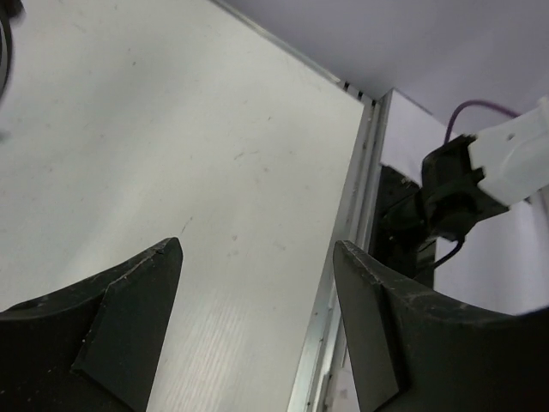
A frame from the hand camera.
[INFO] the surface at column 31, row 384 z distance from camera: 6.2 centimeters
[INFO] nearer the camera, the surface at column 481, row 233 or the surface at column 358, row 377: the surface at column 358, row 377
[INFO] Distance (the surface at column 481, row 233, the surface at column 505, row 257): 5.0 centimeters
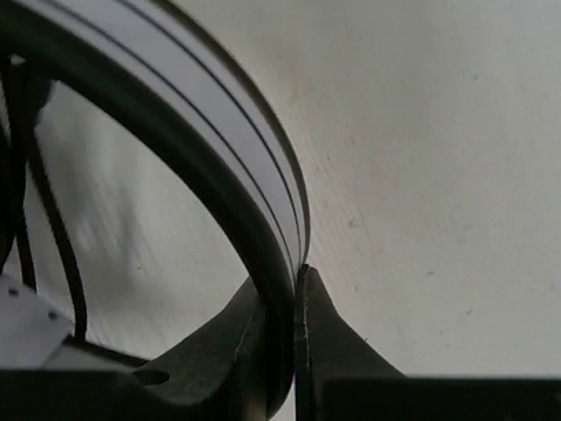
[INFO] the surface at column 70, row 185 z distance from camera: 23.3 centimeters
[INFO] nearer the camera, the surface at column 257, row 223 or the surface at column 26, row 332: the surface at column 257, row 223
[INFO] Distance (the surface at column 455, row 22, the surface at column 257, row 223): 18.6 centimeters
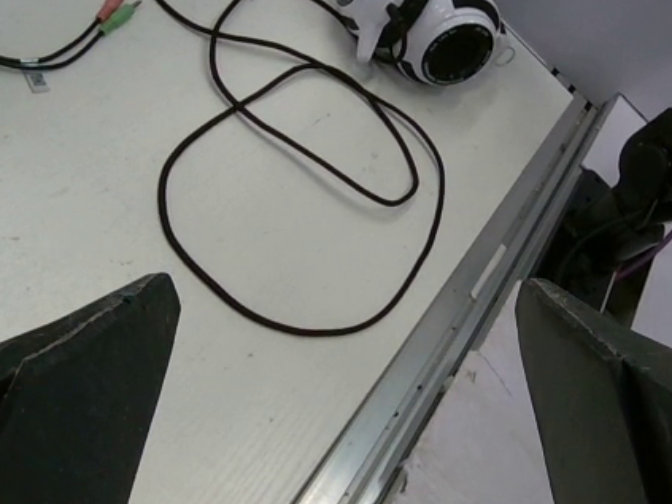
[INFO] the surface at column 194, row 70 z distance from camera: 44.3 centimeters
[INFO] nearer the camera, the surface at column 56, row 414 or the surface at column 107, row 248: the surface at column 56, row 414
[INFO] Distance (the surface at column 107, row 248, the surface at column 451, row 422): 23.8 centimeters
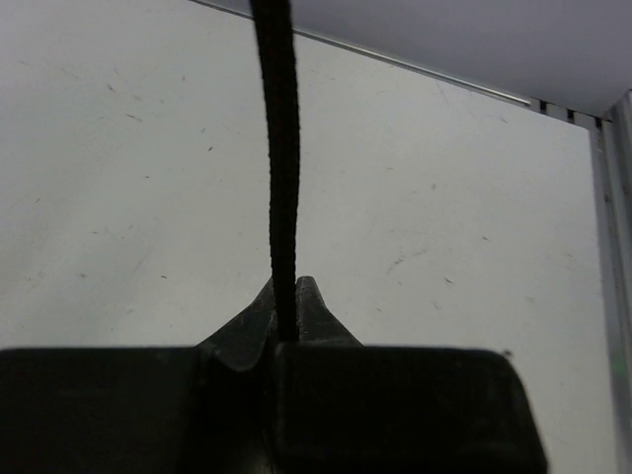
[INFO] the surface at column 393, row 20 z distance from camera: 41.8 centimeters
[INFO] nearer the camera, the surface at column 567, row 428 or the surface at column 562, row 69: the surface at column 567, row 428
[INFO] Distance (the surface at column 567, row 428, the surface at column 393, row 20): 40.3 centimeters
